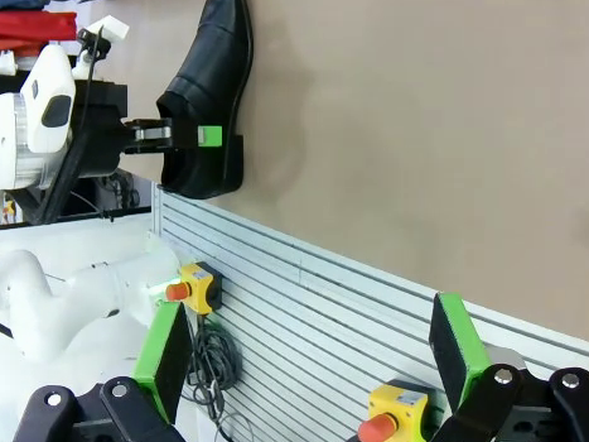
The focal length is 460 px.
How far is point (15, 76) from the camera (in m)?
1.665
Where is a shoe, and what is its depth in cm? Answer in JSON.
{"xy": [206, 91], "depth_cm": 50.4}
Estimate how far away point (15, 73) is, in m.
1.661
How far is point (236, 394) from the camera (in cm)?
90.5
